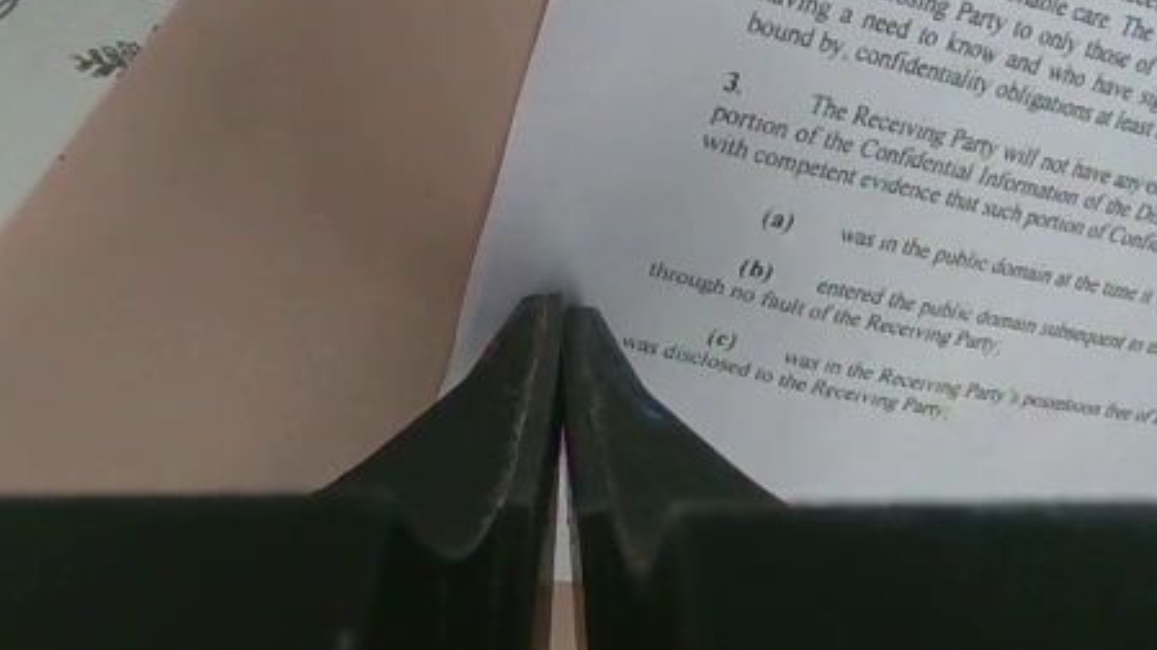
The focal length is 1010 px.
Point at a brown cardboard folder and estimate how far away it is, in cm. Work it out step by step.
Position in the image: (215, 308)
Edges: (155, 38), (464, 279)
Size in pixels = √((464 − 155)² + (279 − 38)²) = 392 px
Real size ≈ 5.1 cm
Depth = focal length × real size ÷ size in pixels = 1010 × 5.1 ÷ 392 = 13.1 cm
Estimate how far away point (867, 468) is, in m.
0.170
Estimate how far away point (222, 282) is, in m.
0.141
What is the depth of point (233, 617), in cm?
3.1
